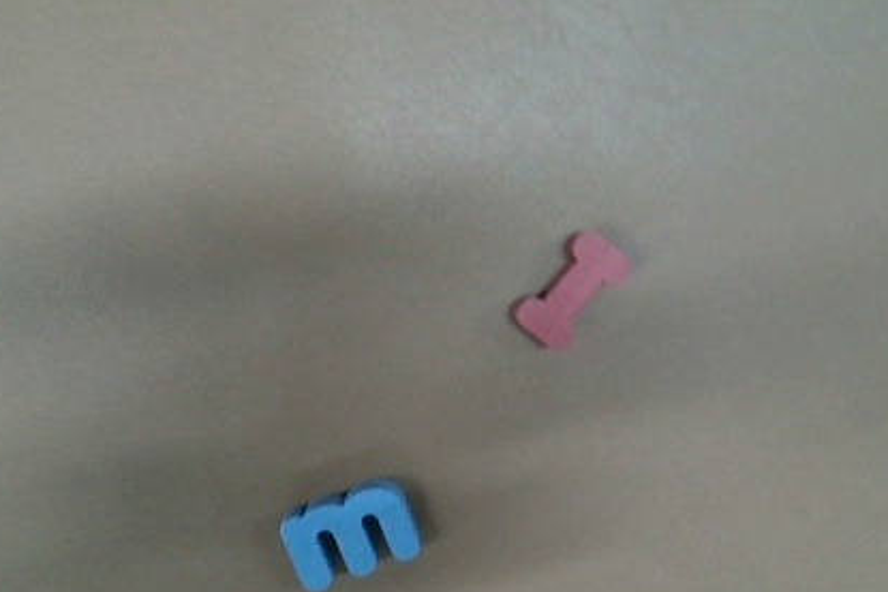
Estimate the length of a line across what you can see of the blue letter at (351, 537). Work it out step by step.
Physical size ≈ 2.5 cm
Edge pixels: (336, 495), (365, 576)
Apparent size = √((365 - 336)² + (576 - 495)²) = 86 px
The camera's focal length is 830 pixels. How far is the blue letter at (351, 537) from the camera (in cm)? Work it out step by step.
Distance = focal length × physical size / apparent size = 830 × 2.5 / 86 = 24.1 cm
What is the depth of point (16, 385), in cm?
23.8
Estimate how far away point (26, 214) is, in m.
0.229
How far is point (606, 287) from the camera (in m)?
0.232
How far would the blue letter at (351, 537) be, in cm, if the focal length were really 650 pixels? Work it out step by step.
Distance = focal length × physical size / apparent size = 650 × 2.5 / 86 = 18.9 cm
